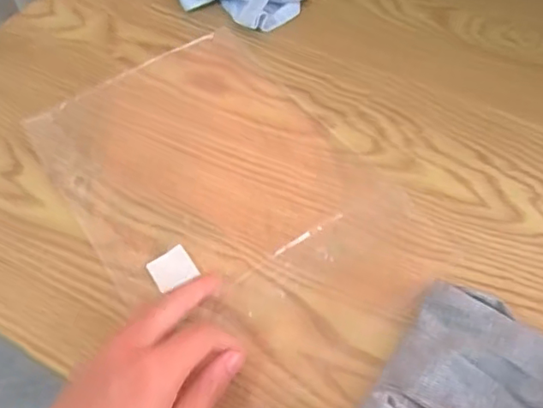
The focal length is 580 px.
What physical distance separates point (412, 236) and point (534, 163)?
0.12 metres

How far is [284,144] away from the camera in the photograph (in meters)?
0.49

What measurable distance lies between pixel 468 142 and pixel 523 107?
0.07 metres

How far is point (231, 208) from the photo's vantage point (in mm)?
453

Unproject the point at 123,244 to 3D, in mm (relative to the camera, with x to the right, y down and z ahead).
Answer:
(-112, 31, 439)

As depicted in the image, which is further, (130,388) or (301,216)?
(301,216)

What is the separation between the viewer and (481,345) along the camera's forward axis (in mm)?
350

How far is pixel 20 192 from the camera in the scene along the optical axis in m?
0.48

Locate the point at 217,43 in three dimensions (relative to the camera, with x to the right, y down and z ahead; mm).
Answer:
(-55, -162, 581)

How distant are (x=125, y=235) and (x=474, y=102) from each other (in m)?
0.32

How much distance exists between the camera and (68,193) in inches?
18.73

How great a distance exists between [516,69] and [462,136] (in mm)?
107

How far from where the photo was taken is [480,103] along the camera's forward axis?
50.9cm

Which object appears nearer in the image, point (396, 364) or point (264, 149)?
point (396, 364)

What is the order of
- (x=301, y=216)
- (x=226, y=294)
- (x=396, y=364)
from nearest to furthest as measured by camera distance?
(x=396, y=364) < (x=226, y=294) < (x=301, y=216)

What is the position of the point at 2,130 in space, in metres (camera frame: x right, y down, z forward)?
(-0.249, -0.068, 0.536)

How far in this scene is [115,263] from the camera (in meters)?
0.43

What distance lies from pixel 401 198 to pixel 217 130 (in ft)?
0.56

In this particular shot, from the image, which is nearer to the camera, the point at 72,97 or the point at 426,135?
the point at 426,135

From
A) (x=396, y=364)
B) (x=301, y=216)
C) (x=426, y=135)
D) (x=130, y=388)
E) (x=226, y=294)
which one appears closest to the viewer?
(x=130, y=388)

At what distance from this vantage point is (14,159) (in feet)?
1.68

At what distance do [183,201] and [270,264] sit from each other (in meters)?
0.09

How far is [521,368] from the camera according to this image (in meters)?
0.34
